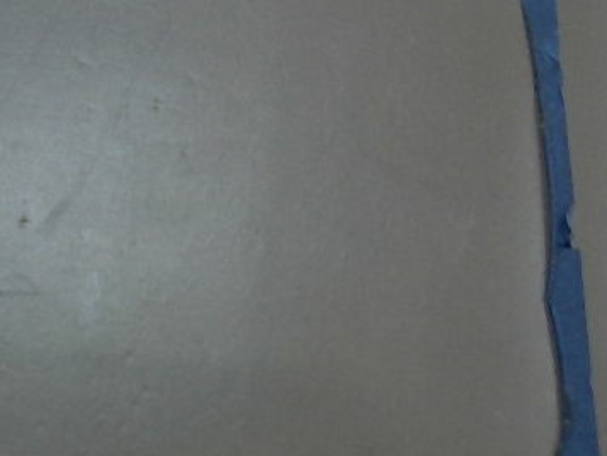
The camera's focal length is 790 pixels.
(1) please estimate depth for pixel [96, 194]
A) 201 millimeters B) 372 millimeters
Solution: A)
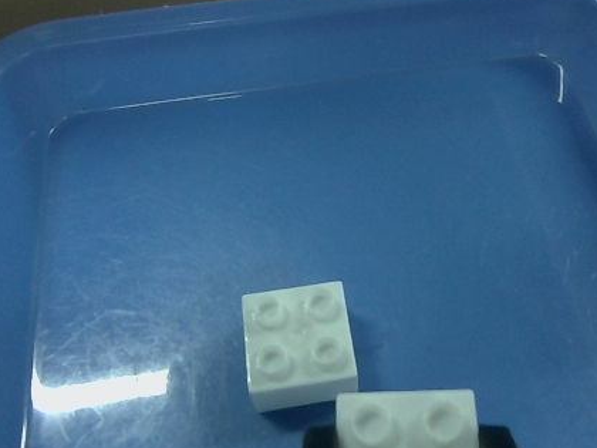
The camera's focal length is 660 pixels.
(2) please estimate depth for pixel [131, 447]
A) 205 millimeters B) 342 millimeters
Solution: A)
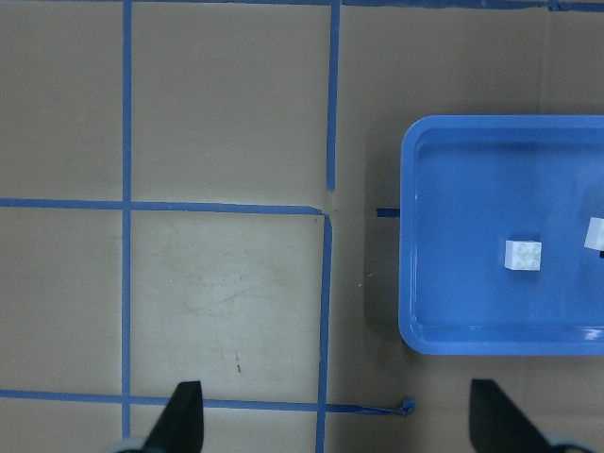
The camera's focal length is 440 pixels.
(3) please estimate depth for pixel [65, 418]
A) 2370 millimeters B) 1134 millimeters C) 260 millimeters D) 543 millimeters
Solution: D)
